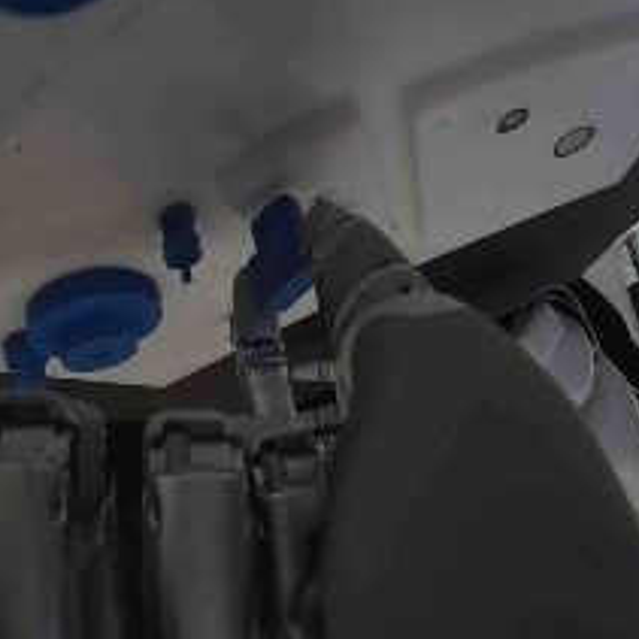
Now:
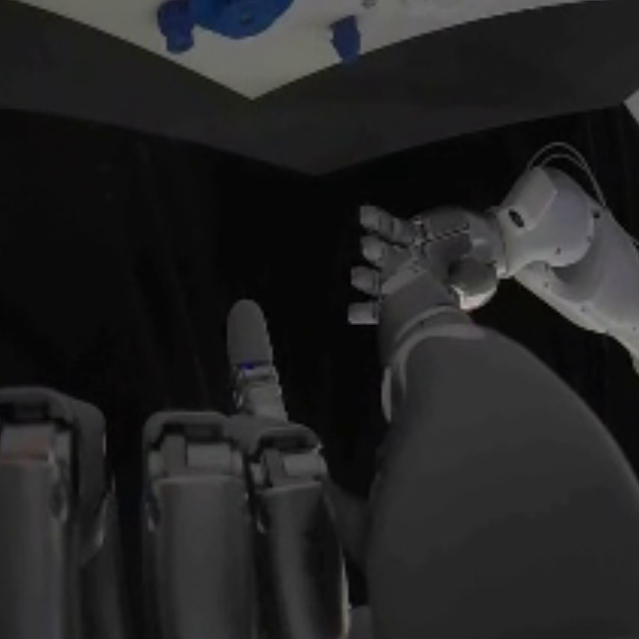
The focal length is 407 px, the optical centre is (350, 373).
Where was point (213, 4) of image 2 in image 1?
[55, 345]
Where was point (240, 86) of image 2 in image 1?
[144, 381]
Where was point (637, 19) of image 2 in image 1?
[584, 213]
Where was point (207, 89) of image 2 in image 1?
[108, 387]
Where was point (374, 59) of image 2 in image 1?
[292, 330]
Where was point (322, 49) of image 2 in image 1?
[226, 338]
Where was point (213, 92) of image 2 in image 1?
[116, 388]
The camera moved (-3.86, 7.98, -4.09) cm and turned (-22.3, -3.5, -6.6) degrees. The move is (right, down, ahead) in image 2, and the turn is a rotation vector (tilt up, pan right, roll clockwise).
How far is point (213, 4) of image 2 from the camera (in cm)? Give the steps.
Same point in image 1: (55, 345)
Lens distortion: too large to triangulate
Estimated depth ≈ 17.7 cm
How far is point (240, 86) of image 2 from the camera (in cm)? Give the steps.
Same point in image 1: (144, 381)
Lens distortion: too large to triangulate
Estimated depth ≈ 32.1 cm
